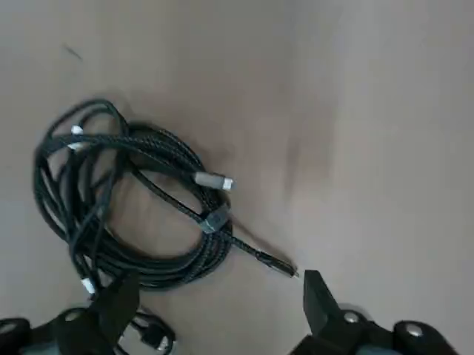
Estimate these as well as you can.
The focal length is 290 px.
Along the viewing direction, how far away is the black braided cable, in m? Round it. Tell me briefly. The black braided cable sits about 0.23 m away.
